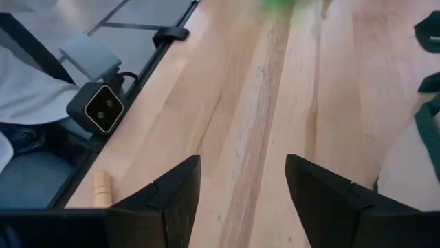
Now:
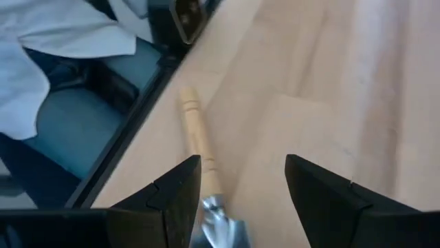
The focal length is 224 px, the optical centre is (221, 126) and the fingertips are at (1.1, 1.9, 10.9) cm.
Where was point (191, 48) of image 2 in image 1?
[113, 132]
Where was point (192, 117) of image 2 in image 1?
[100, 199]
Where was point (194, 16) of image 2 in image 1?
[112, 110]
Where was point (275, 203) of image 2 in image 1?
out of view
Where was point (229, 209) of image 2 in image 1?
out of view
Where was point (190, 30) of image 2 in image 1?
[108, 121]
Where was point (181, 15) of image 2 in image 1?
[98, 113]
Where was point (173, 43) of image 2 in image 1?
[95, 131]
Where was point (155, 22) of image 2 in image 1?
[76, 120]
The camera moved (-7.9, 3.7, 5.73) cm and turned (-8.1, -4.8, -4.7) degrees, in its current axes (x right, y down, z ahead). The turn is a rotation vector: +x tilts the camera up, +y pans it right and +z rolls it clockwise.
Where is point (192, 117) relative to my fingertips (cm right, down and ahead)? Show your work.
Same point in image 1: (100, 199)
Lens distortion: small
Corrected for the turn = (100, 199) rotated by (8.1, 4.8, 4.7) degrees = (123, 155)
Disparity in x = 123 − 192 = -69 px
Pixels from centre = 123 − 221 = -98 px
Depth = (focal length × move right − pixels from centre × move ahead) ÷ disparity = (224 × (-7.9) − (-98) × 5.73) ÷ (-69) = (-1769.6 − (-561.54)) ÷ (-69) = -1208.06 ÷ (-69) = 17.5 cm
Right of the camera = (x − centre x) × depth ÷ focal length = (192 − 221) × 17.5 ÷ 224 = -2.3 cm
Down from the camera = (y − centre y) × depth ÷ focal length = (117 − 126) × 17.5 ÷ 224 = -0.7 cm
From the fingertips = (right, down, depth) − fingertips = (-2.3, -0.7, 17.5) − (1.1, 1.9, 10.9) = (-3.4, -2.6, 6.6) cm
Would the fingertips close on that exact spot? no
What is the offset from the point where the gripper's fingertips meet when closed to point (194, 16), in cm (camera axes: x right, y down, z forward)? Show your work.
Same point in image 1: (112, 110)
Lens distortion: small
Corrected for the turn = (112, 110) rotated by (8.1, 4.8, 4.7) degrees = (135, 71)
Disparity in x = 135 − 194 = -59 px
Pixels from centre = 135 − 221 = -86 px
Depth = (focal length × move right − pixels from centre × move ahead) ÷ disparity = (224 × (-7.9) − (-86) × 5.73) ÷ (-59) = (-1769.6 − (-492.78)) ÷ (-59) = -1276.82 ÷ (-59) = 21.6 cm
Right of the camera = (x − centre x) × depth ÷ focal length = (194 − 221) × 21.6 ÷ 224 = -2.6 cm
Down from the camera = (y − centre y) × depth ÷ focal length = (16 − 126) × 21.6 ÷ 224 = -10.6 cm
From the fingertips = (right, down, depth) − fingertips = (-2.6, -10.6, 21.6) − (1.1, 1.9, 10.9) = (-3.7, -12.5, 10.7) cm
Would the fingertips close on that exact spot? no
